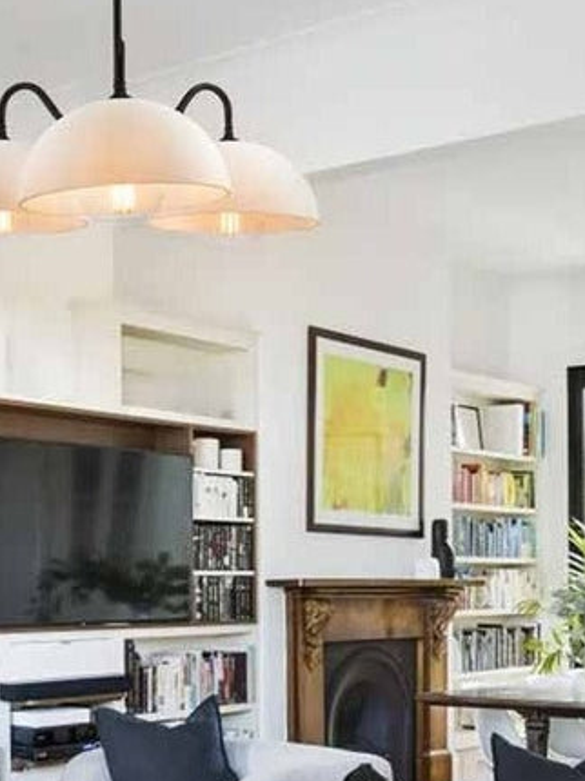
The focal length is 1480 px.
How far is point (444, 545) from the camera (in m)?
7.73
